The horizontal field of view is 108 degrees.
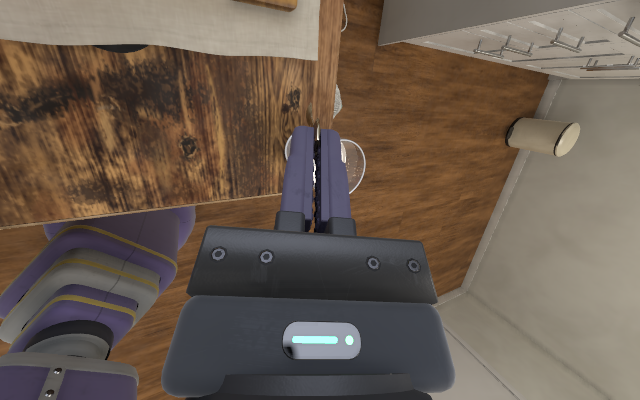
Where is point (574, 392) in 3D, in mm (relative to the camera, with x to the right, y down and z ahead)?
(2077, 1571, 1904)

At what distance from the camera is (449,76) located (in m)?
1.444

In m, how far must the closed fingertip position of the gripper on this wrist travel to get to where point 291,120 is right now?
0.244

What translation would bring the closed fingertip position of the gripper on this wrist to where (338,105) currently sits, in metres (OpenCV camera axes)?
(0.076, -0.340, 0.794)

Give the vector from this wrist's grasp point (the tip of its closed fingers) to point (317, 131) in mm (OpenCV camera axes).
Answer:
(1, -1, -13)

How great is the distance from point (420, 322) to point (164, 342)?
5.606ft

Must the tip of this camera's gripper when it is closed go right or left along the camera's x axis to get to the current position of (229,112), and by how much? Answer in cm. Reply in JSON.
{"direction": "left", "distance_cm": 11.7}

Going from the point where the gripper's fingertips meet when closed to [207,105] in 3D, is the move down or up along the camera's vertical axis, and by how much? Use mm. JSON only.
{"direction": "up", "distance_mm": 87}

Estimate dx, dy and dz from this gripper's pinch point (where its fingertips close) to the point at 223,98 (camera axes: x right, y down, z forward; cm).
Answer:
(-12.1, -9.8, 17.4)

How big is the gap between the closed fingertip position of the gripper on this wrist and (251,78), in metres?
0.235

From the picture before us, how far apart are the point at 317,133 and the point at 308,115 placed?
79mm

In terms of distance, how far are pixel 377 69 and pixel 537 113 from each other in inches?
70.98

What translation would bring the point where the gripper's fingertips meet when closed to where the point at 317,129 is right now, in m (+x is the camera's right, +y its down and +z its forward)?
(0.001, -0.002, -0.013)

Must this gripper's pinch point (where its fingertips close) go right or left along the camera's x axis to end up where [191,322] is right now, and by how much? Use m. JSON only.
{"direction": "left", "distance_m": 0.027}

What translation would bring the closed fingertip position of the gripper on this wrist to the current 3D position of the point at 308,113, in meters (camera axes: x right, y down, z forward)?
(-0.006, -0.036, 0.058)

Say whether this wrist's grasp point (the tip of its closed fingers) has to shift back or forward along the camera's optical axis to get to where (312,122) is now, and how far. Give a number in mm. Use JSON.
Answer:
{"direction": "forward", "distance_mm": 24}

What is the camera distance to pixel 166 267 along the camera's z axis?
0.611 m

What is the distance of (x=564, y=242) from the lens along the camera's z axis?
199.6cm

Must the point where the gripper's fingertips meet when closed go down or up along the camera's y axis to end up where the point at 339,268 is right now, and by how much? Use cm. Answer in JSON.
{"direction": "down", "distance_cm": 5.2}

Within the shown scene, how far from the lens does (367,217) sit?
1630mm
